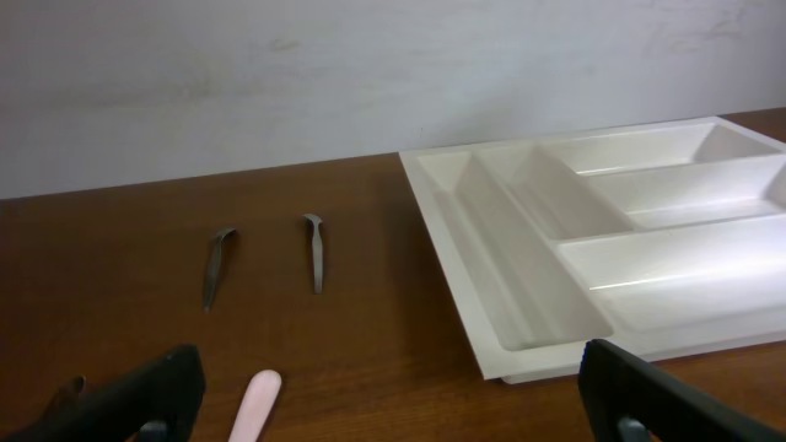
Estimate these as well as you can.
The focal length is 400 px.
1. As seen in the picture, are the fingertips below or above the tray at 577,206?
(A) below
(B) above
(A)
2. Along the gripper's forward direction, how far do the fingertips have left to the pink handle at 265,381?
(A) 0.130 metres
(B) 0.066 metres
(A)
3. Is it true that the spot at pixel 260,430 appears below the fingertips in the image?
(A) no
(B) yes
(B)
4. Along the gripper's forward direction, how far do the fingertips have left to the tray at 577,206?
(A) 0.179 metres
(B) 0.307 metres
(B)
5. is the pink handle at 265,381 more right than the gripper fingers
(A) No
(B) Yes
(A)
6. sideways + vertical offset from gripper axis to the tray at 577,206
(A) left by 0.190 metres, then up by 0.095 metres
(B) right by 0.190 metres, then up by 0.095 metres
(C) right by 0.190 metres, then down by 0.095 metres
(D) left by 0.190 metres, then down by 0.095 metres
(C)
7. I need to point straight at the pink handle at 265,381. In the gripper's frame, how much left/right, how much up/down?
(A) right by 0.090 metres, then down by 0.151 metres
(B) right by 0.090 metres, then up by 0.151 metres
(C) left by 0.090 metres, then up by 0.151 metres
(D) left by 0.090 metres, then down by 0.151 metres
(D)
